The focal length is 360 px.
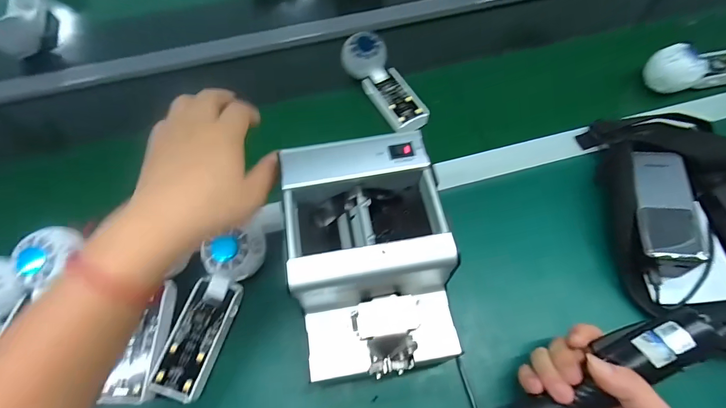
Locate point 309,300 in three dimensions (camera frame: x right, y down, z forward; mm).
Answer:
(-45, 82, 306)

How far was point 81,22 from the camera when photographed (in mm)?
812

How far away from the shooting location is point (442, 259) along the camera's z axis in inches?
10.24

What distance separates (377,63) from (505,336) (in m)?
0.396

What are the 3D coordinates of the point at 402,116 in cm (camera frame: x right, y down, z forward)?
(5.4, -12.0, 49.0)

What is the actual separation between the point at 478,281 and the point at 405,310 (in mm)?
161

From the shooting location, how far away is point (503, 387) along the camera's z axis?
341mm

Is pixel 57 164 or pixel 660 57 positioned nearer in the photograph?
pixel 660 57

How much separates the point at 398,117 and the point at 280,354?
32.9 cm

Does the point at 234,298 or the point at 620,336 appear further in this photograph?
the point at 234,298

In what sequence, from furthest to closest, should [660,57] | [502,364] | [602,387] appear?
[660,57] → [502,364] → [602,387]

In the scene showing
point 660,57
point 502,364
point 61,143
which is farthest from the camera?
point 61,143

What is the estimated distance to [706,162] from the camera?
1.300 feet

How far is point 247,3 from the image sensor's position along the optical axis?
93.3 cm

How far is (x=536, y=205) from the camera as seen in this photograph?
0.447m

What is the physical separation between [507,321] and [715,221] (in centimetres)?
24.6

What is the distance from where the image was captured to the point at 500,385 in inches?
13.48

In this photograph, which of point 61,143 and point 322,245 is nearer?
point 322,245

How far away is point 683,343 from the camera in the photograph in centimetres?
27.4

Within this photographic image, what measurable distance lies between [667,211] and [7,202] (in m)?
1.502

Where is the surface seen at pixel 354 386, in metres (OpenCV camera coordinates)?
(-0.008, 0.179, 0.352)

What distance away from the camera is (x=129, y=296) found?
0.231 meters

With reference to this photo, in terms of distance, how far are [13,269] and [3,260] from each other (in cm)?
1.3
